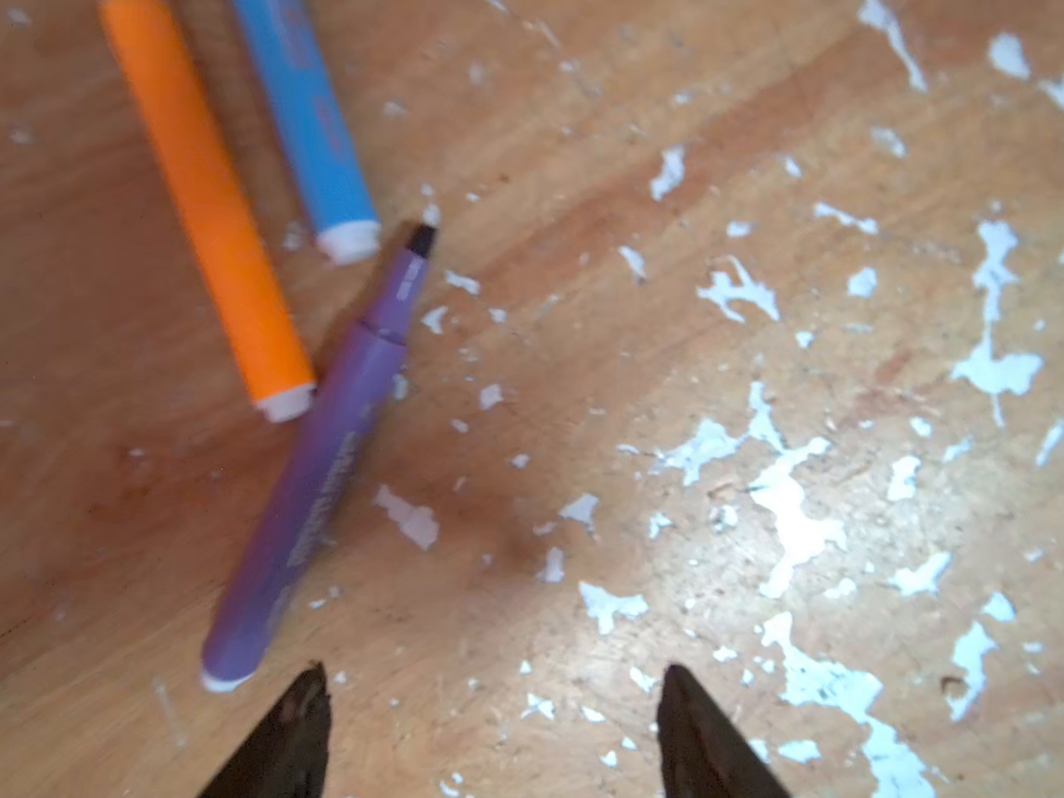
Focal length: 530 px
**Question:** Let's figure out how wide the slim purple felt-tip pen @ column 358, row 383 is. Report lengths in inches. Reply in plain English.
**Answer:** The span of the slim purple felt-tip pen @ column 358, row 383 from edge to edge is 0.6in.

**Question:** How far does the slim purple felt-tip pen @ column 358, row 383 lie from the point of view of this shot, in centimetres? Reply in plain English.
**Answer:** The slim purple felt-tip pen @ column 358, row 383 lies at roughly 12.6cm from the camera.

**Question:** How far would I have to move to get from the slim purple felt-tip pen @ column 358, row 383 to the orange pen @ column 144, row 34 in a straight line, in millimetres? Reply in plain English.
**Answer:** Measured point to point, the slim purple felt-tip pen @ column 358, row 383 and the orange pen @ column 144, row 34 are 90mm apart.

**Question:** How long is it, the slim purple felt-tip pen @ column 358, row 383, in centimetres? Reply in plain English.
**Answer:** End to end, the slim purple felt-tip pen @ column 358, row 383 spans about 12.5cm.

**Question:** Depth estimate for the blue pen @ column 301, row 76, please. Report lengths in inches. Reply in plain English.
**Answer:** The blue pen @ column 301, row 76 lies at roughly 4.7in from the camera.

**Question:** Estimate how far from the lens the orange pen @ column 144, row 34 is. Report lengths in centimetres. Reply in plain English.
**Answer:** The orange pen @ column 144, row 34 is at a depth of 12.2cm.

